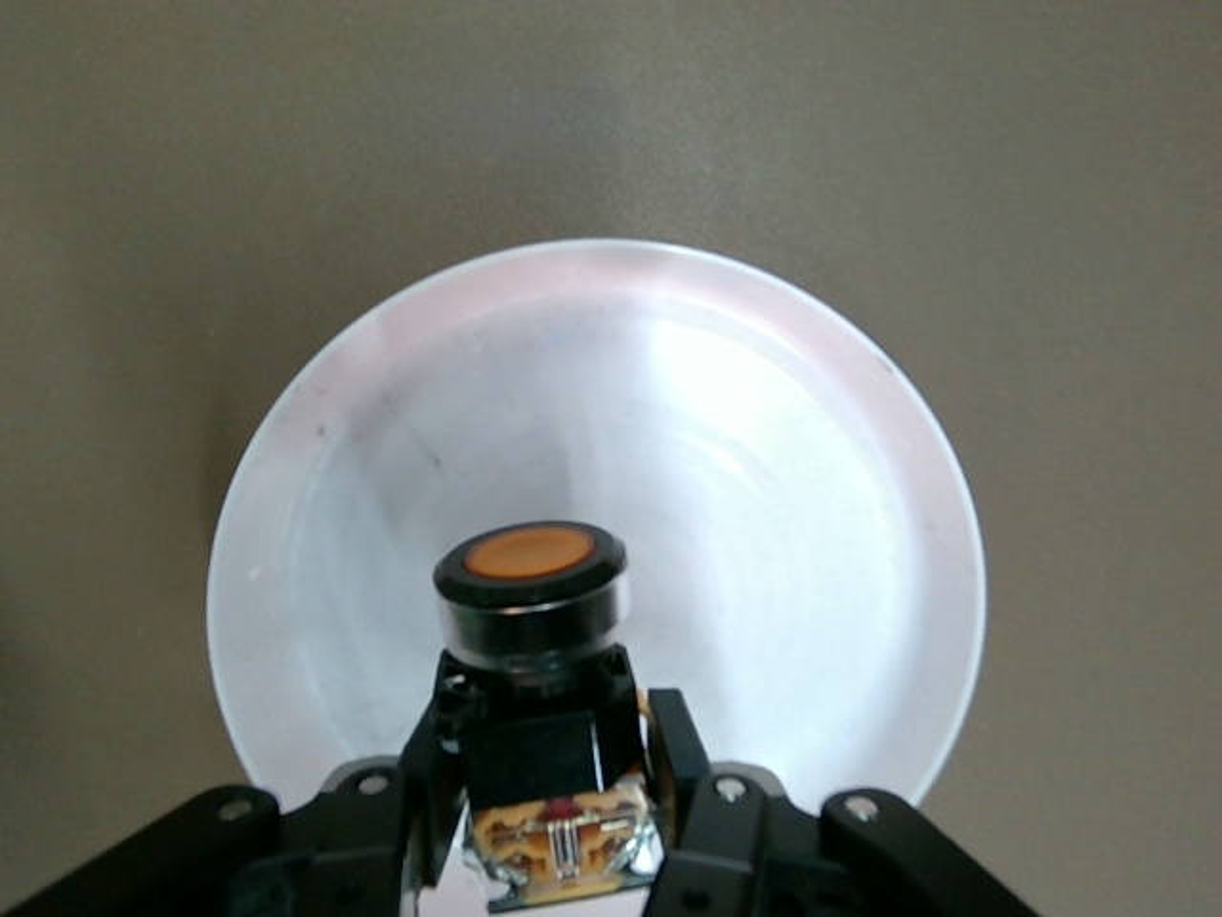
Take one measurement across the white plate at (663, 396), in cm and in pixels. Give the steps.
Physical size ≈ 17.6 cm
Opposite edges: (220, 523), (976, 526)
Apparent size = √((976 - 220)² + (526 - 523)²) = 756 px
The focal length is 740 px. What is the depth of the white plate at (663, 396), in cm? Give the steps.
Distance = focal length × physical size / apparent size = 740 × 17.6 / 756 = 17.2 cm
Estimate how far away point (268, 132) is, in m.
0.163
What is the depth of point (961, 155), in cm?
17.4
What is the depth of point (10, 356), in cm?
16.9
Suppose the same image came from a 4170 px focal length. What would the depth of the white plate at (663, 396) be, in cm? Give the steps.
Distance = focal length × physical size / apparent size = 4170 × 17.6 / 756 = 97.1 cm
